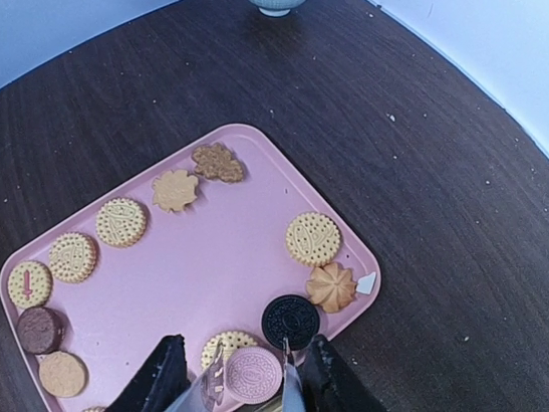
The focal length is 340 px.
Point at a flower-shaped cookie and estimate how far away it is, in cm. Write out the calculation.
Position in the image: (215, 161)
Endpoints: (197, 162), (240, 162)
Size in the image = 240 - 197 = 43 px
Actual size ≈ 4.1 cm
Depth = focal length * actual size / size in the image = 340 * 4.1 / 43 = 32.4 cm
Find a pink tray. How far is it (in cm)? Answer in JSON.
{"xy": [208, 265], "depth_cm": 28.2}
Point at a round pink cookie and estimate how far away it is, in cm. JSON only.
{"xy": [252, 371], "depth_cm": 22.8}
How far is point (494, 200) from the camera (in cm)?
30.6
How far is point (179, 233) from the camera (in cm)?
29.7
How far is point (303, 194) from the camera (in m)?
0.313
